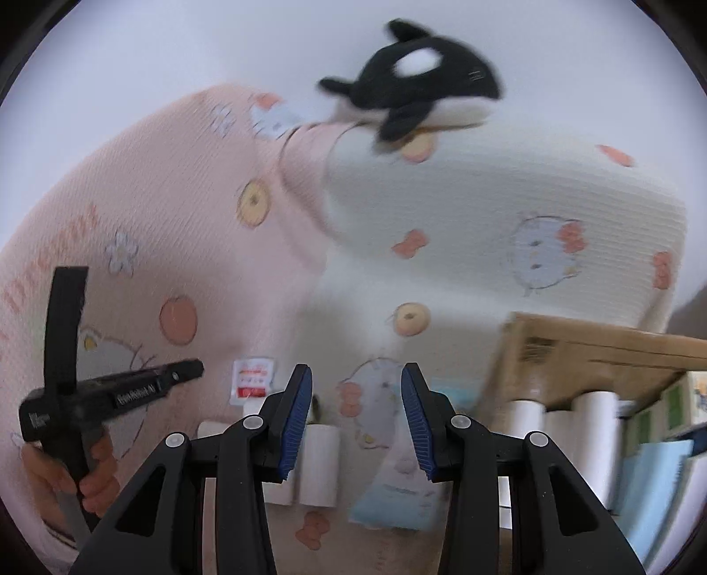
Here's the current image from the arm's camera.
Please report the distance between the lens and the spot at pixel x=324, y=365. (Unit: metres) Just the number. 0.385
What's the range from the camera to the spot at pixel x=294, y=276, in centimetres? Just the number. 44.8
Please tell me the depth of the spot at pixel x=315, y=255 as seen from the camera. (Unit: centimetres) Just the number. 44.5
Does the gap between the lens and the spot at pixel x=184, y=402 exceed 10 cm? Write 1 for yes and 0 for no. 1
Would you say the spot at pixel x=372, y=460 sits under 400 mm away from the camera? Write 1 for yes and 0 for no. 1
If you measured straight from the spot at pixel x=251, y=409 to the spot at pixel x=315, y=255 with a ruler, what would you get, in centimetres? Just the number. 26.1
